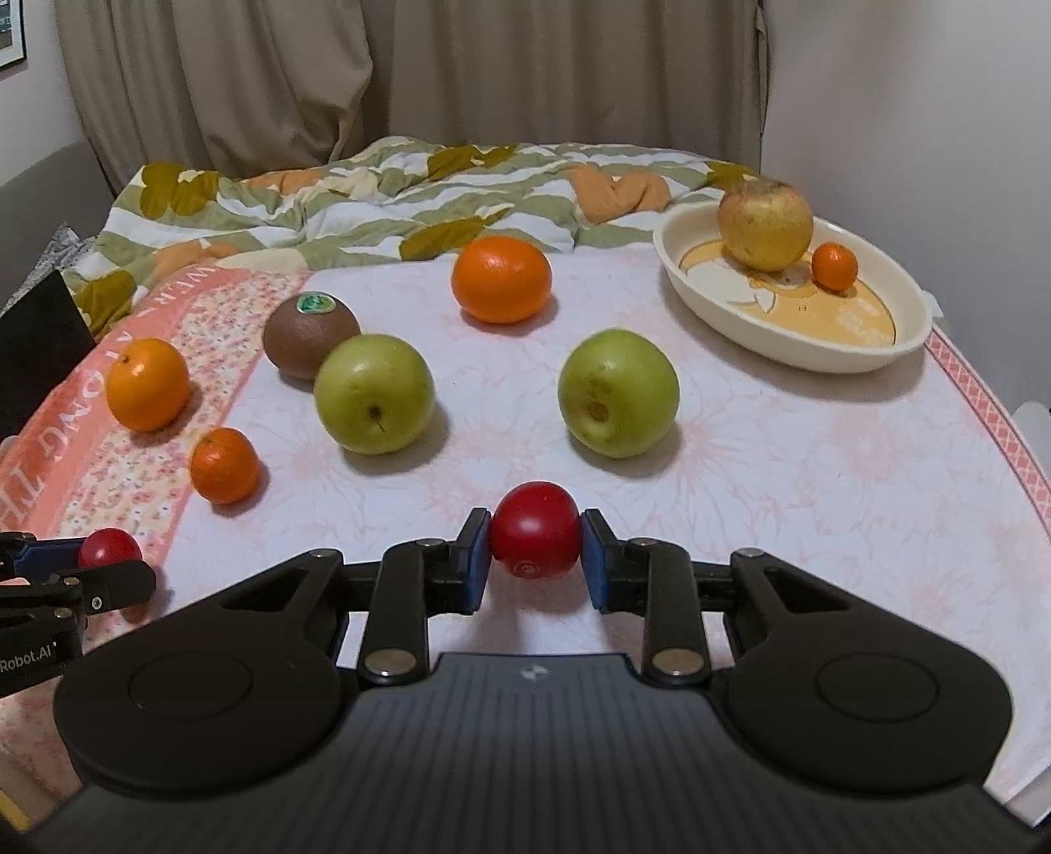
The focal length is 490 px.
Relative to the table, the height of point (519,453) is 0 mm.
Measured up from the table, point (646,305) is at 0 mm.
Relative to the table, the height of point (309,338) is 29 mm.
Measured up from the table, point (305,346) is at 26 mm.
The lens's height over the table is 168 mm.
